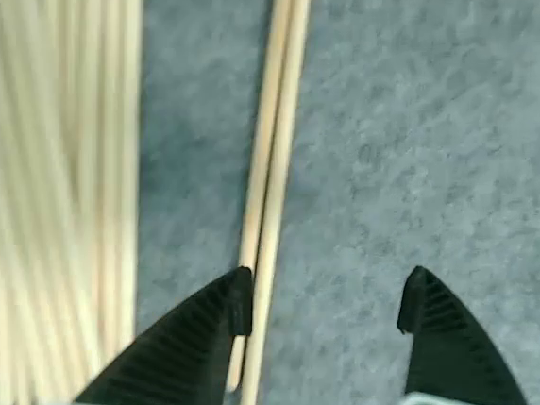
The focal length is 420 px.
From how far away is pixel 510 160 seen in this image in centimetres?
16.1

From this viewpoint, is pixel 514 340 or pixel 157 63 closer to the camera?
pixel 157 63

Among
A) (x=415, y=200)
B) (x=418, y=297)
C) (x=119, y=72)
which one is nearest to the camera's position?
(x=418, y=297)

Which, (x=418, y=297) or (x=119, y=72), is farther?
(x=119, y=72)

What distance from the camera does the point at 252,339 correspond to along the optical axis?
15.9 centimetres

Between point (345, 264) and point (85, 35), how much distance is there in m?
0.117

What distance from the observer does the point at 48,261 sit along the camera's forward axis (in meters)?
0.142

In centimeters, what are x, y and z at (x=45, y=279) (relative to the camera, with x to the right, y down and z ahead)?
(-7.3, 2.5, 14.2)

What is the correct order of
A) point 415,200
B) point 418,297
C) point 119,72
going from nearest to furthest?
point 418,297 → point 119,72 → point 415,200

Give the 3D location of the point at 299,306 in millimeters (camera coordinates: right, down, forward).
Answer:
(11, 39, 160)

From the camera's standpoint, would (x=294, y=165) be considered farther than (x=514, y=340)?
No

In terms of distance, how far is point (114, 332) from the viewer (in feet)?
0.481

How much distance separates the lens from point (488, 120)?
0.157m

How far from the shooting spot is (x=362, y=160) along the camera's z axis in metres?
0.153

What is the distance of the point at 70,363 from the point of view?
14.2 cm

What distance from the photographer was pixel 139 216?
146 mm

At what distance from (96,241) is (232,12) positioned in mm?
88

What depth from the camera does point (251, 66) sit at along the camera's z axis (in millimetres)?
142

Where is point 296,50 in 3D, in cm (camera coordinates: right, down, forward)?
(0.9, -5.1, 14.3)

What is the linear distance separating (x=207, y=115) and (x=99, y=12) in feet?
0.145

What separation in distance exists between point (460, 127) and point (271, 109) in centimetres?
7.1

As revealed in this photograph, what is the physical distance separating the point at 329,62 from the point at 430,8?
41mm

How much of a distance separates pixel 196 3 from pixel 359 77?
0.194 ft
